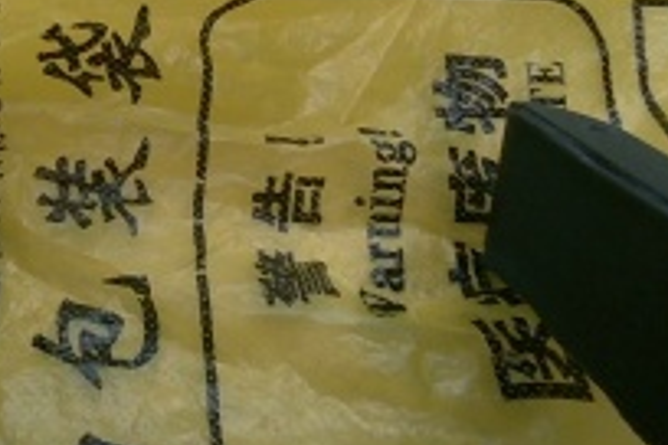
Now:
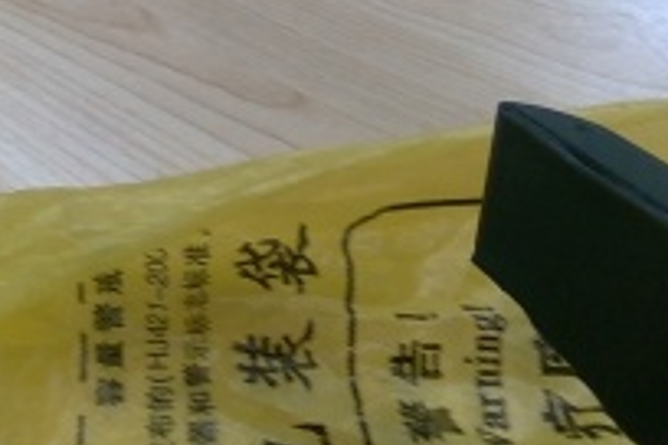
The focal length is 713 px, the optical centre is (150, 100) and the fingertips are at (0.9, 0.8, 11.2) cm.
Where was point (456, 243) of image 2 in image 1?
[359, 47]
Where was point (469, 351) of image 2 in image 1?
[363, 189]
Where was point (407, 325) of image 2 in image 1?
[281, 152]
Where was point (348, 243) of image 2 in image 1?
[209, 37]
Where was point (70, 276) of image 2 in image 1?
out of view
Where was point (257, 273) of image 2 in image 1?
[71, 70]
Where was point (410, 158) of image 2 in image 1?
out of view
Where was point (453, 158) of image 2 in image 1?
out of view
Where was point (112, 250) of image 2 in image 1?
out of view
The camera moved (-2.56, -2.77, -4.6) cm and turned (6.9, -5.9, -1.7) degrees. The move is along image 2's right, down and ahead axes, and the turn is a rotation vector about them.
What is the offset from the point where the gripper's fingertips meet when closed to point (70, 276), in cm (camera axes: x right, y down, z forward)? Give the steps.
In image 1: out of view, so can't triangulate
Depth by eye ≈ 15.0 cm
Right of the camera = (x − centre x) × depth ÷ focal length = (70 − 150) × 15.0 ÷ 713 = -1.7 cm
Down from the camera = (y − centre y) × depth ÷ focal length = (276 − 100) × 15.0 ÷ 713 = 3.7 cm
Offset = (right, down, depth) − fingertips = (-1.7, 3.7, 15.0) − (0.9, 0.8, 11.2) = (-2.6, 2.9, 3.8) cm
Between the fingers? no
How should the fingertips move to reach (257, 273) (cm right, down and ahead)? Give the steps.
In image 1: (71, 70)
Lens distortion: small
Corrected for the turn = (71, 70) rotated by (-6.9, 5.9, 1.7) degrees = (144, 155)
Shift in y = 155 − 273 = -118 px
Pixels from centre = 155 − 100 = 55 px
Depth = (focal length × move down − pixels from centre × move ahead) ÷ shift = (713 × (-2.77) − 55 × (-4.6)) ÷ (-118) = (-1975.01 − (-253)) ÷ (-118) = -1722.01 ÷ (-118) = 14.6 cm
Right of the camera = (x − centre x) × depth ÷ focal length = (257 − 150) × 14.6 ÷ 713 = 2.2 cm
Down from the camera = (y − centre y) × depth ÷ focal length = (273 − 100) × 14.6 ÷ 713 = 3.5 cm
Offset = (right, down, depth) − fingertips = (2.2, 3.5, 14.6) − (0.9, 0.8, 11.2) = (1.3, 2.7, 3.4) cm
Between the fingers? no
